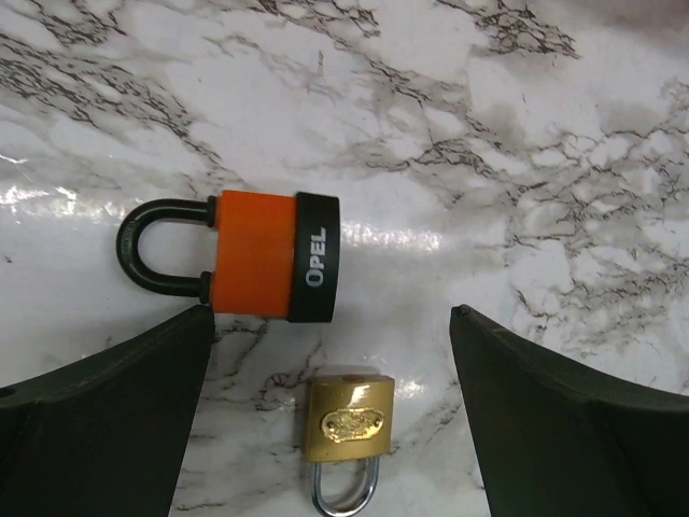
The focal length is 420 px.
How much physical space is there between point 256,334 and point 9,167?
9.6 cm

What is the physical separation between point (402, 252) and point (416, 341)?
0.04 m

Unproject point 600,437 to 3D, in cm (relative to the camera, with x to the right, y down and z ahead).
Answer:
(3.7, 2.6, 6.2)

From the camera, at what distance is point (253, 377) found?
16.1 centimetres

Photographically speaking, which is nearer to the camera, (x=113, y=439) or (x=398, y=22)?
(x=113, y=439)

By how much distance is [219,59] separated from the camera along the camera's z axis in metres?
0.15

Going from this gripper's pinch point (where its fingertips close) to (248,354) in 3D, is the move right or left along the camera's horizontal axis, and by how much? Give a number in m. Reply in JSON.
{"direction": "left", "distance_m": 0.031}

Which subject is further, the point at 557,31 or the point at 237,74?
the point at 557,31

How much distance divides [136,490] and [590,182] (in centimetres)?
24.9

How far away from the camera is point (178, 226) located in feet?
0.49

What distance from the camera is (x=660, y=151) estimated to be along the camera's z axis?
256mm

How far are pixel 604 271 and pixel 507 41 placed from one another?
13.7cm

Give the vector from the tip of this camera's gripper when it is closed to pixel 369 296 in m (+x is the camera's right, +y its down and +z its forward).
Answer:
(0.016, -0.005, 0.031)

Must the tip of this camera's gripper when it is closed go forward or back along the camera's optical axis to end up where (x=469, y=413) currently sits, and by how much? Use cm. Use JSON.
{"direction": "back", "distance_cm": 2.2}

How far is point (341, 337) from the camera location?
0.575 feet

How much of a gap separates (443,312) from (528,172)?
86 millimetres

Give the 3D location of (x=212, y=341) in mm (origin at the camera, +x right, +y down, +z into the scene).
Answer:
(-50, 29, 155)

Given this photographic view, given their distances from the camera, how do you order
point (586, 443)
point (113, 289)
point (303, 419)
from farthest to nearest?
point (303, 419), point (113, 289), point (586, 443)

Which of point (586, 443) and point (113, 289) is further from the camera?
point (113, 289)

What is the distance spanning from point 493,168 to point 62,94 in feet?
0.58

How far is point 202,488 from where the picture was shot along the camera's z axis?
154 millimetres

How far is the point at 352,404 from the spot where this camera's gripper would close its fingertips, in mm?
40

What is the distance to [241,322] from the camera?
0.16m

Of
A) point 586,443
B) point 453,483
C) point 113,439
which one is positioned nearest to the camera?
point 586,443

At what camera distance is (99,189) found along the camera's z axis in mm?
139

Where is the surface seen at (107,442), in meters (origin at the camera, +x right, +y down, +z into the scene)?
(-0.049, 0.037, 0.086)

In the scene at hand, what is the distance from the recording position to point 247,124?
0.16 m
